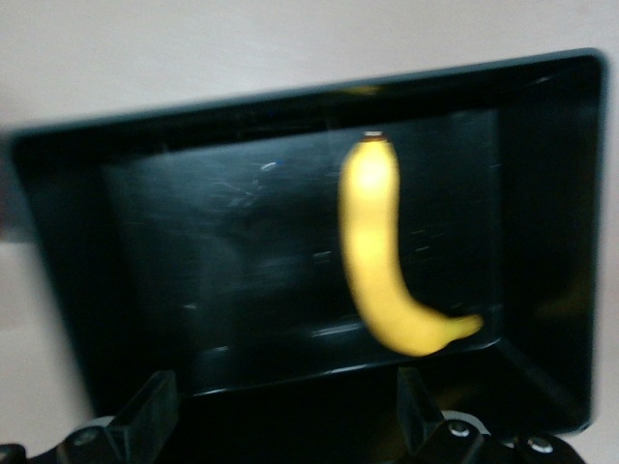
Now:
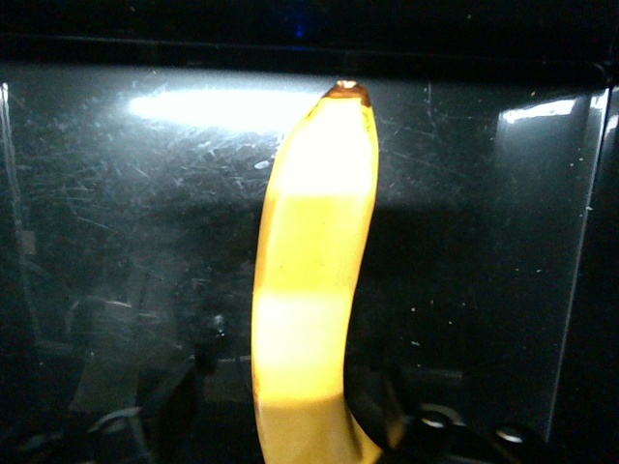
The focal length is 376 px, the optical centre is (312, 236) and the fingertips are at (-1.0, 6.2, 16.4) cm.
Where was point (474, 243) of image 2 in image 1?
[441, 193]
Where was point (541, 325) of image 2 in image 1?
[482, 229]
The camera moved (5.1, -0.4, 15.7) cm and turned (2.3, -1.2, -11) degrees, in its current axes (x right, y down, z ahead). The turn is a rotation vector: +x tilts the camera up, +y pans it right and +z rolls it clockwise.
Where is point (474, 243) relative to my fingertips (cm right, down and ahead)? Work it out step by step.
Match in image 1: (441, 193)
Lens distortion: small
With the camera's turn undone = (441, 193) rotated by (-2.3, 1.2, 11) degrees = (454, 234)
Disparity in x = 454 - 474 = -20 px
Pixels from centre = 454 - 312 = 142 px
Depth = (focal length * move right - pixels from centre * move ahead) / disparity = (376 * 5.1 - 142 * 15.7) / (-20) = (1917.6 - 2229.4) / (-20) = -311.8 / (-20) = 15.6 cm
Right of the camera = (x - centre x) * depth / focal length = (474 - 312) * 15.6 / 376 = 6.7 cm
Down from the camera = (y - centre y) * depth / focal length = (243 - 236) * 15.6 / 376 = 0.3 cm
From the fingertips = (right, down, depth) - fingertips = (6.7, 0.3, 15.6) - (-1.0, 6.2, 16.4) = (7.7, -5.9, -0.8) cm
Would closing now pinch that exact spot? no
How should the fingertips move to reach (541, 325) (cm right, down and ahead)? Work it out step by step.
Match in image 1: (482, 229)
Lens distortion: small
With the camera's turn undone = (482, 229) rotated by (-2.3, 1.2, 11) degrees = (489, 278)
Disparity in x = 489 - 541 = -52 px
Pixels from centre = 489 - 312 = 177 px
Depth = (focal length * move right - pixels from centre * move ahead) / disparity = (376 * 5.1 - 177 * 15.7) / (-52) = (1917.6 - 2778.9) / (-52) = -861.3 / (-52) = 16.6 cm
Right of the camera = (x - centre x) * depth / focal length = (541 - 312) * 16.6 / 376 = 10.1 cm
Down from the camera = (y - centre y) * depth / focal length = (325 - 236) * 16.6 / 376 = 3.9 cm
From the fingertips = (right, down, depth) - fingertips = (10.1, 3.9, 16.6) - (-1.0, 6.2, 16.4) = (11.1, -2.3, 0.2) cm
Would closing now pinch that exact spot? no
